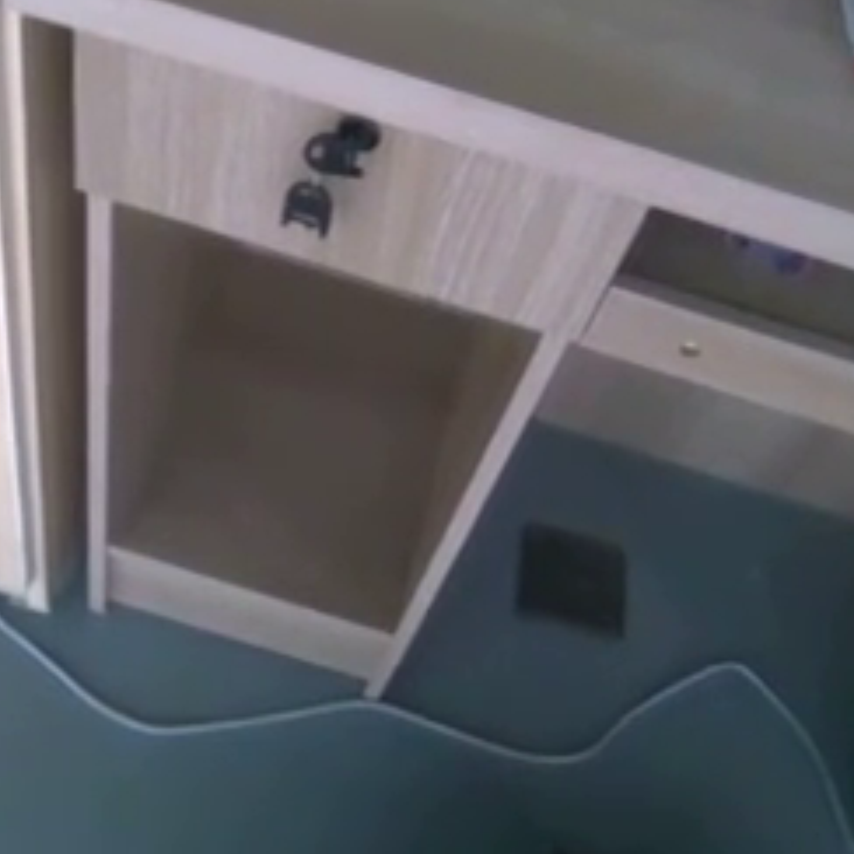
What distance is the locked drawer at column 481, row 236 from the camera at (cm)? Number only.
59.2
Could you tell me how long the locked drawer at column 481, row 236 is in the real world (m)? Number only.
0.285
